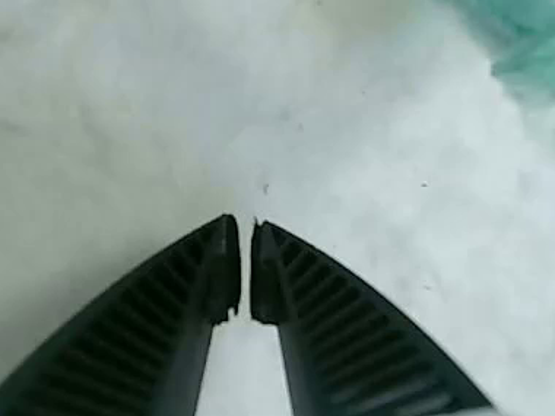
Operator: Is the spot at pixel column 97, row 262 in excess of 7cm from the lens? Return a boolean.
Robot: True
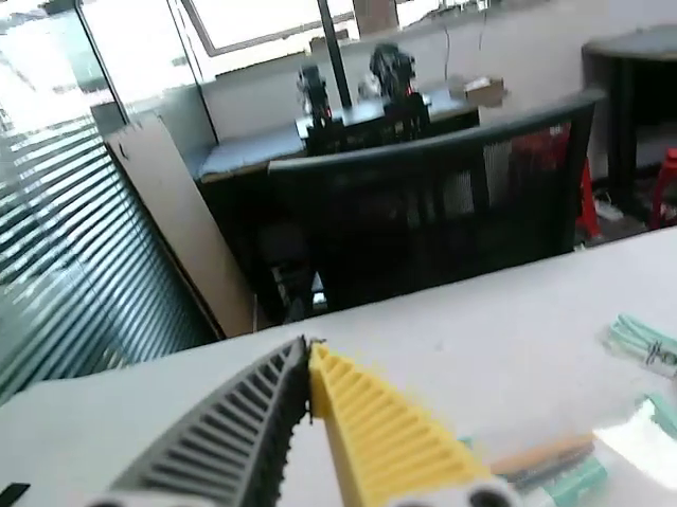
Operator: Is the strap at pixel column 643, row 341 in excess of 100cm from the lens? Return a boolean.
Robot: False
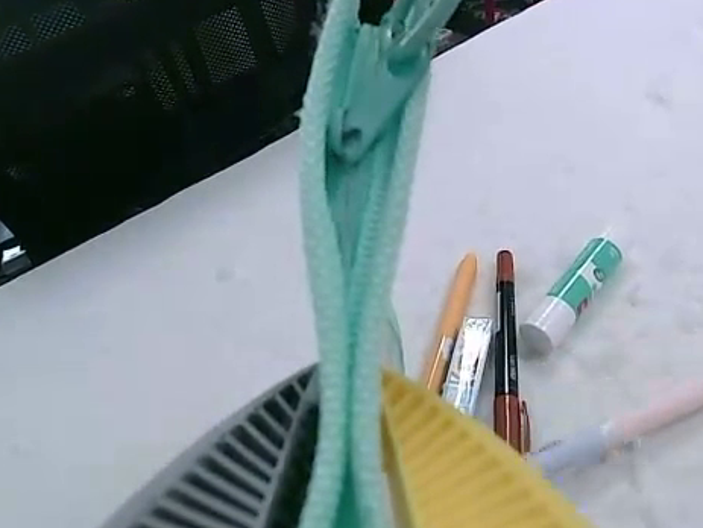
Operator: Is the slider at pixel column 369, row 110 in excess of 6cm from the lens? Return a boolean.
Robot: True
